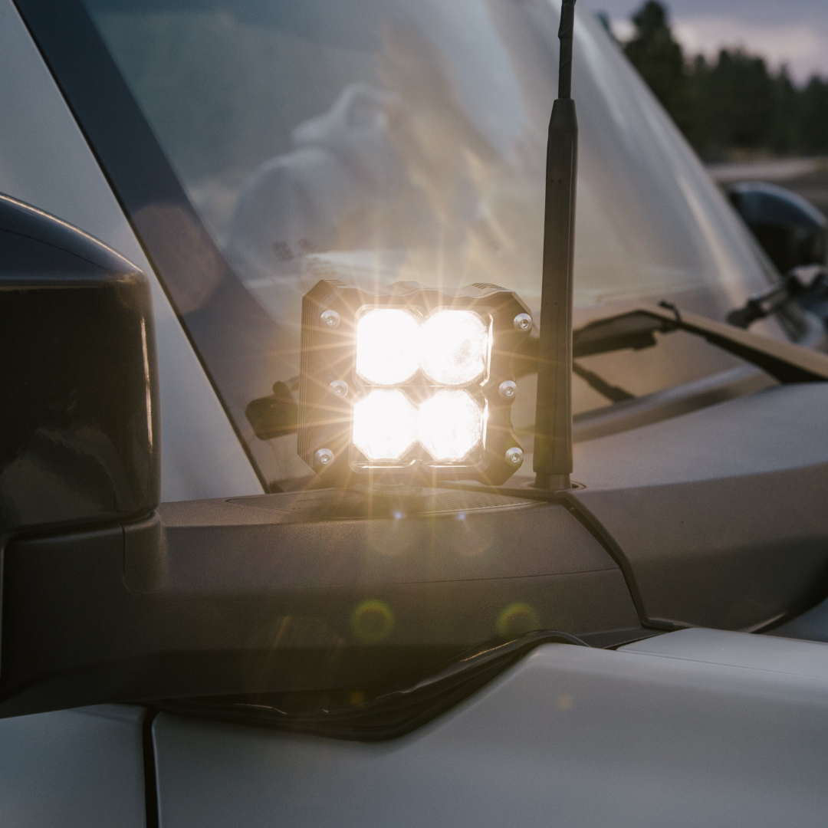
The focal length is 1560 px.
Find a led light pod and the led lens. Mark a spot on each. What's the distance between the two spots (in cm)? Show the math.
Led light pod: at (409, 382), depth ≈ 57.6 cm
Led lens: at (387, 346), depth ≈ 57.4 cm
Gap in the image plane ≈ 1.6 cm
Depth gap = 57.6 − 57.4 = 0.2 cm
Distance = √(gap in the image plane² + depth gap²) = √(1.6² + 0.2²) = 1.6 cm
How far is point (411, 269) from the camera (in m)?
0.750
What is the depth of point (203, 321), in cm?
64.6
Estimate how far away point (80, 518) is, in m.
0.514
